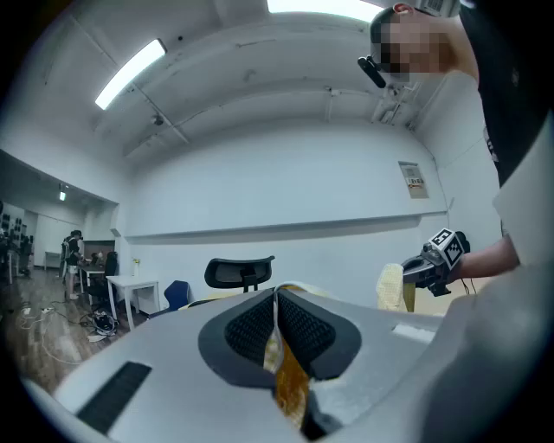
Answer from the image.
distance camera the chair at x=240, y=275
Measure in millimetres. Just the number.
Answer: 559
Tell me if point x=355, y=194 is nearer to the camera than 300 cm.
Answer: yep
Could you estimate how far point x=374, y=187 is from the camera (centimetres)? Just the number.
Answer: 129.3
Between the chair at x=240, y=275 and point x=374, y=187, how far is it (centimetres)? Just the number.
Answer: 162.8
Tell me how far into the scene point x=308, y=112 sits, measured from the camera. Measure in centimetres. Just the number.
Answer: 151.4
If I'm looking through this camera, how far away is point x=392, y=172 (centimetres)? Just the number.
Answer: 128.9
